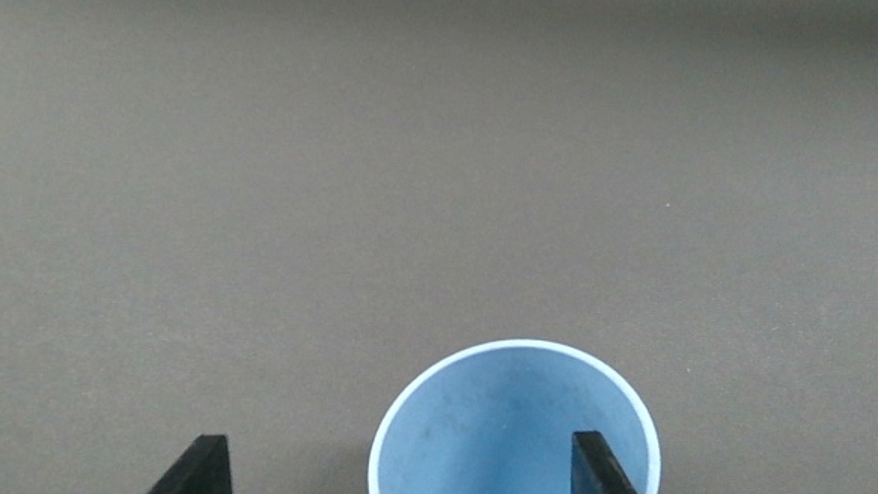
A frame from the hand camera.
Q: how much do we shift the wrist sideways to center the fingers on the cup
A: Right by 2.1 centimetres
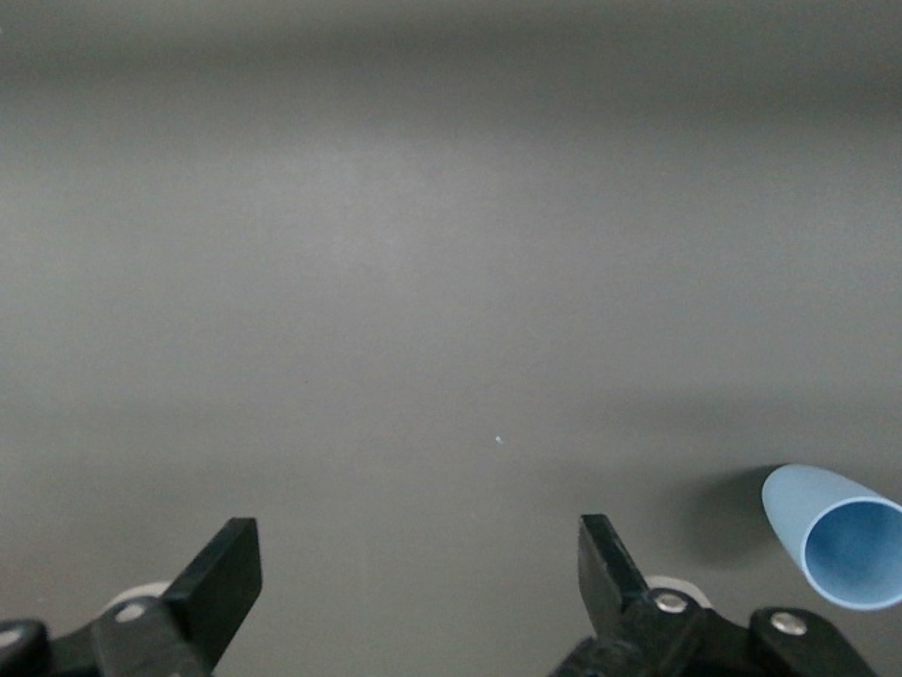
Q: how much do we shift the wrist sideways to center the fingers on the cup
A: Right by 32.2 centimetres
